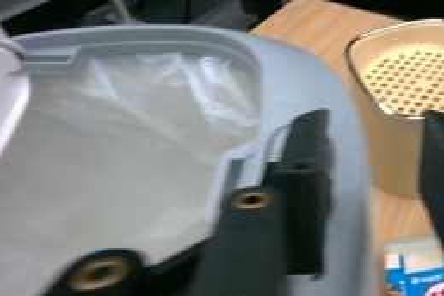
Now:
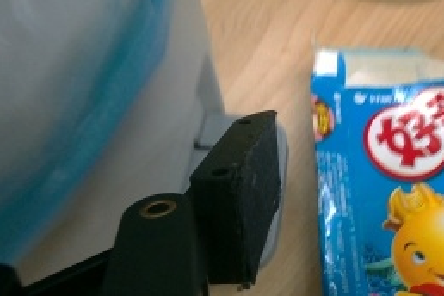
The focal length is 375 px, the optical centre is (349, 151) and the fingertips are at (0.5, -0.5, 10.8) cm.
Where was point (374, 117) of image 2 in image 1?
[425, 292]
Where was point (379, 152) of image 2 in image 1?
out of view
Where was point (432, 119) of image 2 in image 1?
out of view
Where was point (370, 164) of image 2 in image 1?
out of view
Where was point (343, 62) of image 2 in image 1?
[402, 259]
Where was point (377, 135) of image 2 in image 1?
out of view
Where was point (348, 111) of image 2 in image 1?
[410, 290]
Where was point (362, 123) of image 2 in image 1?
out of view
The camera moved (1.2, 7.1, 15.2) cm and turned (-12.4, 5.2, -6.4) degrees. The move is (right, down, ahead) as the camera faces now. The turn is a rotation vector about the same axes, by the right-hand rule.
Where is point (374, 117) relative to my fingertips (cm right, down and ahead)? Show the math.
In image 1: (425, 292)
Lens distortion: small
Without the rotation = (425, 292) rotated by (12.4, -5.2, 6.4) degrees = (376, 209)
Parallax in y = 209 - 117 = 92 px
Pixels from centre = 209 - 151 = 58 px
Depth = (focal length × move down - pixels from centre × move ahead) / parallax = (375 × 7.1 - 58 × 15.2) / 92 = (2662.5 - 881.6) / 92 = 1780.9 / 92 = 19.4 cm
Right of the camera = (x - centre x) × depth / focal length = (374 - 349) × 19.4 / 375 = 1.3 cm
Down from the camera = (y - centre y) × depth / focal length = (117 - 151) × 19.4 / 375 = -1.8 cm
Offset = (right, down, depth) - fingertips = (1.3, -1.8, 19.4) - (0.5, -0.5, 10.8) = (0.8, -1.3, 8.6) cm
Would closing now pinch that exact spot? no
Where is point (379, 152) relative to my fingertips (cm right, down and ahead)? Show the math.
In image 1: out of view, so can't triangulate
Estimated depth ≈ 18.0 cm
Right of the camera = (x - centre x) × depth / focal length = (379 - 349) × 18.0 / 375 = 1.4 cm
Down from the camera = (y - centre y) × depth / focal length = (152 - 151) × 18.0 / 375 = 0.0 cm
Offset = (right, down, depth) - fingertips = (1.4, 0.0, 18.0) - (0.5, -0.5, 10.8) = (0.9, 0.5, 7.2) cm
Would closing now pinch that exact spot? no
